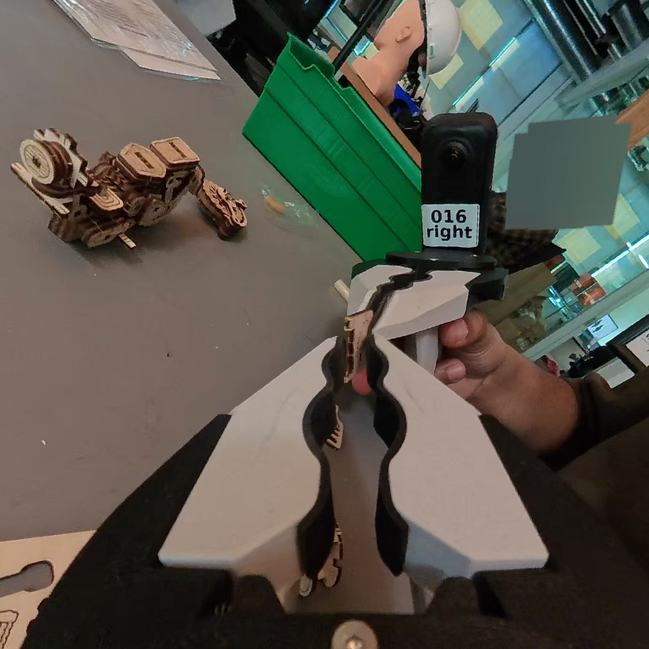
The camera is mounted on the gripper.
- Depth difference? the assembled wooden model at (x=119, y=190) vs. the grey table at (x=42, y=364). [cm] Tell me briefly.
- Just about 4.9 centimetres.
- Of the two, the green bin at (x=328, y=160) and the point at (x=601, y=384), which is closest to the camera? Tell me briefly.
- The point at (x=601, y=384), it seems.
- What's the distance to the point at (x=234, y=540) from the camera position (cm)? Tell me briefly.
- Around 6.4 centimetres.
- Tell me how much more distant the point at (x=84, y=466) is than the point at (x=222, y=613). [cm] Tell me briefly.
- By about 7.9 centimetres.
